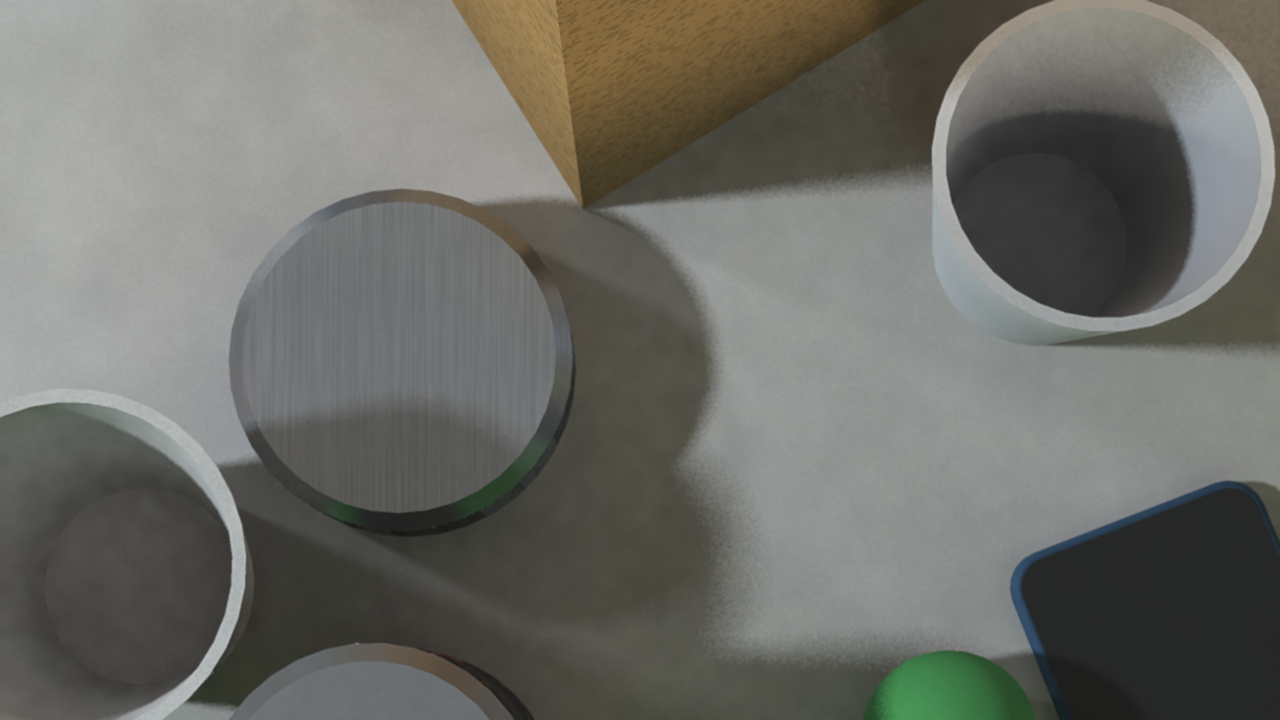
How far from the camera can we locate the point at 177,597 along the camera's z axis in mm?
704

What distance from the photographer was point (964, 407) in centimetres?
71.3

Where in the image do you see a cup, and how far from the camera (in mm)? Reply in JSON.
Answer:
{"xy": [1096, 172], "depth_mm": 714}

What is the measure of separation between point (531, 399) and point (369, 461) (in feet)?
0.139

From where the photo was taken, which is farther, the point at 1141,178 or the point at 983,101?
the point at 1141,178

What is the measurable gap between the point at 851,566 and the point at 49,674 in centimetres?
20.2

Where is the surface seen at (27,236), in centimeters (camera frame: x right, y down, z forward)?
(-15.9, -3.2, 71.9)

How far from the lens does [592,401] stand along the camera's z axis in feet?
2.342

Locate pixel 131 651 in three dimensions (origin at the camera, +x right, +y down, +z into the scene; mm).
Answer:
(-129, 74, 702)

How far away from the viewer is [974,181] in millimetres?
716

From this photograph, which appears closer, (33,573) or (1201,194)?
(1201,194)

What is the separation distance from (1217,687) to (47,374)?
309mm

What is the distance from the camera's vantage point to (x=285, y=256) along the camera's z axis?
68.3 centimetres

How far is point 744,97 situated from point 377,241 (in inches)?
3.98

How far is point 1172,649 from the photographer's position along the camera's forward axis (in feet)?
2.287

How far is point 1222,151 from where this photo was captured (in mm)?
633

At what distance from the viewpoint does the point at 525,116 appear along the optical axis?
0.720 m
